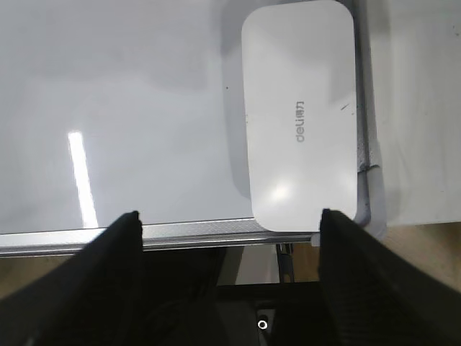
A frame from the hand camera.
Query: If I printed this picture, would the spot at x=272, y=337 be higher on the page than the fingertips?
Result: No.
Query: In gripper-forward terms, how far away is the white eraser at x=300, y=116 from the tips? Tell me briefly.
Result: Roughly 3.9 inches.
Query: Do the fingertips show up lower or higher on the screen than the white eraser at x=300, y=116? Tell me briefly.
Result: In the picture, the fingertips appear lower than the white eraser at x=300, y=116.
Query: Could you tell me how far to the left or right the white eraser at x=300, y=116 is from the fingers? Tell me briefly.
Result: Estimate: 1.7 inches right.
